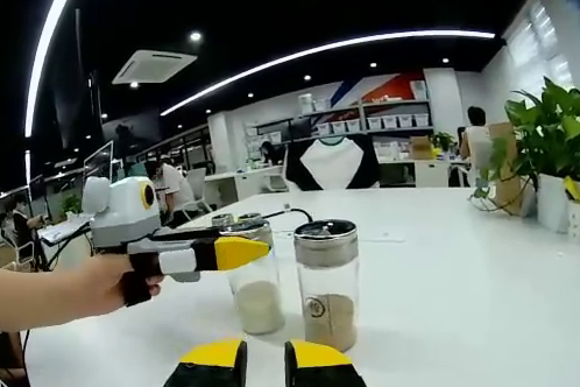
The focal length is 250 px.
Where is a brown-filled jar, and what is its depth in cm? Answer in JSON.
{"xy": [327, 286], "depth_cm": 18.9}
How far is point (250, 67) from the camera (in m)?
3.606
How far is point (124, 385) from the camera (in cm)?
19.1
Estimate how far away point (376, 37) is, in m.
2.407
